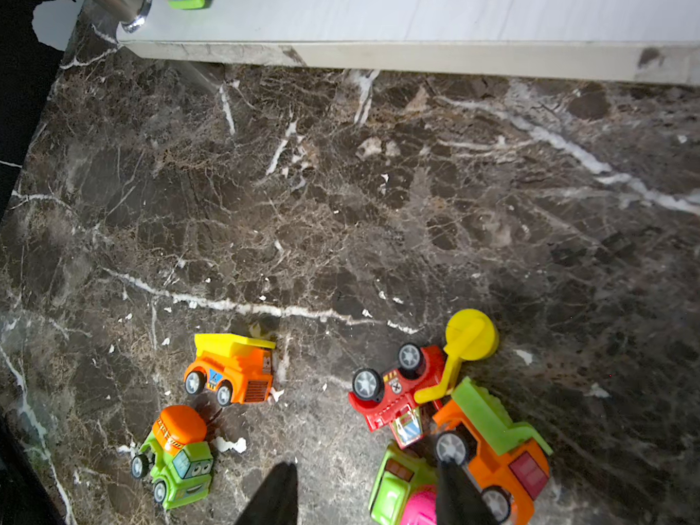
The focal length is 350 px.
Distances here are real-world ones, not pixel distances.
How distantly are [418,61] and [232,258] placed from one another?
172 millimetres

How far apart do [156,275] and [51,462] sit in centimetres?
18.6

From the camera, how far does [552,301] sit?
150 mm

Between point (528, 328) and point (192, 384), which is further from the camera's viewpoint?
point (192, 384)

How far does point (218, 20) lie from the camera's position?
7.71 inches

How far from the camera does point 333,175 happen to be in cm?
22.2

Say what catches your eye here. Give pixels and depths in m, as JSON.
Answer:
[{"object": "orange-green truck", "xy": [497, 442], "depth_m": 0.127}, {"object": "green-pink vehicle", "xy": [398, 494], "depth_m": 0.135}, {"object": "green mixer", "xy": [179, 460], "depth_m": 0.203}, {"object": "yellow-orange dump truck", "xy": [232, 370], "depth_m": 0.194}]

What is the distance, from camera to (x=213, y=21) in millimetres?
198

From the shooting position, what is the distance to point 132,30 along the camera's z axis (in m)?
0.240

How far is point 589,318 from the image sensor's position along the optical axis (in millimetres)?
143

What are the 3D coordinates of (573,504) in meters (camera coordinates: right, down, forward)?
(0.089, 0.090, 0.132)

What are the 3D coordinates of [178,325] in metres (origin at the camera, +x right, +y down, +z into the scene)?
(-0.128, 0.045, 0.262)

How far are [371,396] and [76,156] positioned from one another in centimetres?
42.8

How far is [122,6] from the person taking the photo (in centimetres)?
23.2

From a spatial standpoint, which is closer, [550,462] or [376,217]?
[550,462]

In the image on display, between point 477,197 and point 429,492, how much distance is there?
0.418ft

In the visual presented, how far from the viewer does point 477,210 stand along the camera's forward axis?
0.175 meters

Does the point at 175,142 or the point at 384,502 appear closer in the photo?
the point at 384,502
